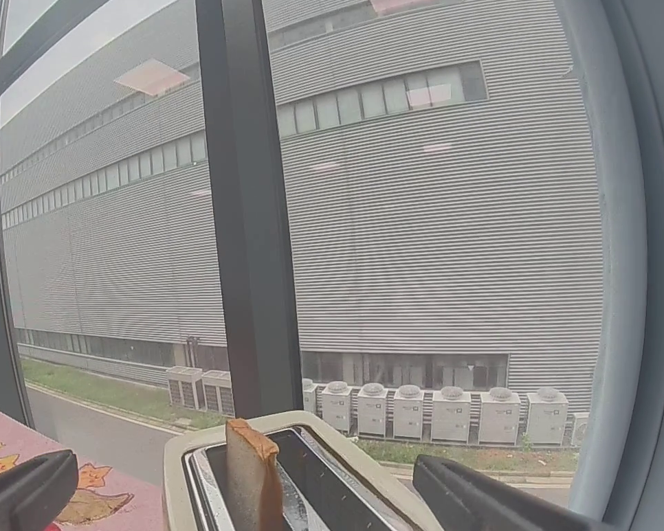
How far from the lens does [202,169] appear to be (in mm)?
783

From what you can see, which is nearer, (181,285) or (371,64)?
(371,64)

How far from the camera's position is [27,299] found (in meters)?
1.117

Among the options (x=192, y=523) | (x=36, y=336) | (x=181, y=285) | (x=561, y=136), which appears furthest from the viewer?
(x=36, y=336)

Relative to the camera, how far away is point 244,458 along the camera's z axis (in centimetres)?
18.0

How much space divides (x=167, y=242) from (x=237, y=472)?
0.762 metres

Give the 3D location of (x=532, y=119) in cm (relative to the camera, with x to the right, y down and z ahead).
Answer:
(32.4, -22.8, 53.2)

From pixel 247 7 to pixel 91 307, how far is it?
96.0 centimetres

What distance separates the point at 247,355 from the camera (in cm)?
61.6

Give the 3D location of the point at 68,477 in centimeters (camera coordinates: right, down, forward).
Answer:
(-6.9, 5.9, 7.1)

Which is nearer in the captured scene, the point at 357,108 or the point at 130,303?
the point at 357,108

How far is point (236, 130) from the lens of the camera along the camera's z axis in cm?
59.4

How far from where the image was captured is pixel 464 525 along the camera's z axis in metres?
0.076

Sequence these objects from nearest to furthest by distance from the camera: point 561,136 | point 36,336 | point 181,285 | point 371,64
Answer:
1. point 561,136
2. point 371,64
3. point 181,285
4. point 36,336

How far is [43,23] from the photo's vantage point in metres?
0.895

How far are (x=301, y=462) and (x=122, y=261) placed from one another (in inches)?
35.38

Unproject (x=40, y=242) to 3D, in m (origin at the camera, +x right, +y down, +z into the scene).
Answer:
(-1.067, -0.098, 1.044)

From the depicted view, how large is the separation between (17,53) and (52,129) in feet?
1.600

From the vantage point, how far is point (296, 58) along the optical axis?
25.72 inches

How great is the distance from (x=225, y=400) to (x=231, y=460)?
681 mm

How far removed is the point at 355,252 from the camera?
64.7 cm

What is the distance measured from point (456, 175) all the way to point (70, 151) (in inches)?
44.55

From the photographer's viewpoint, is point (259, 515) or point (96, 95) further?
point (96, 95)
